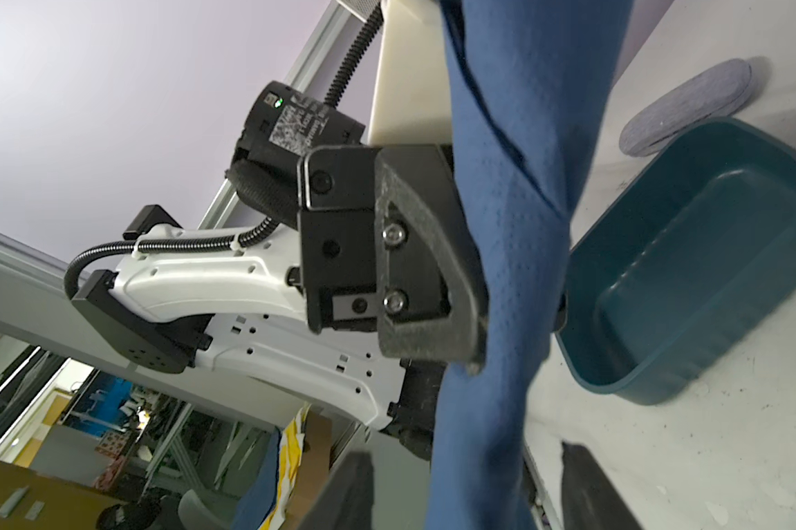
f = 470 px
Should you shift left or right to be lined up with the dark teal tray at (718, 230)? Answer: Right, judging by the image.
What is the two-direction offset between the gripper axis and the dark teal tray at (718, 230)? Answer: Shift 9.8 in right and 5.1 in down.
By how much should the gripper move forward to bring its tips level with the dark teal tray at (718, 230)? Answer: That'd be 12.4 in.
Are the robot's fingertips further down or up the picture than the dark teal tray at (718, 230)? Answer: In the picture, the robot's fingertips appear further down.
